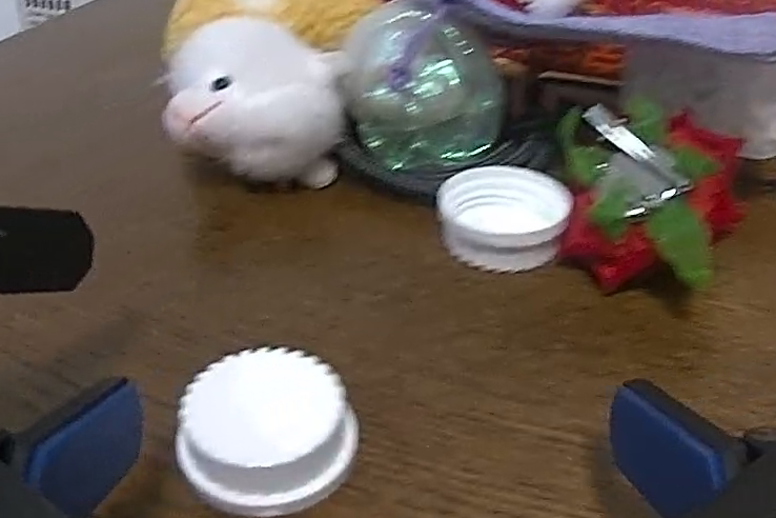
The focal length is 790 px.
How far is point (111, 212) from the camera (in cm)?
27.1
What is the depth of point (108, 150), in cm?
31.5
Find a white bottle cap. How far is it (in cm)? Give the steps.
Location: (264, 442)
Edges: (178, 432), (358, 432)
Apparent size = 358 - 178 = 180 px
Actual size ~ 4.0 cm
Distance from the camera = focal length * actual size / apparent size = 790 * 4.0 / 180 = 17.6 cm
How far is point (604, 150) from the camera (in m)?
0.236
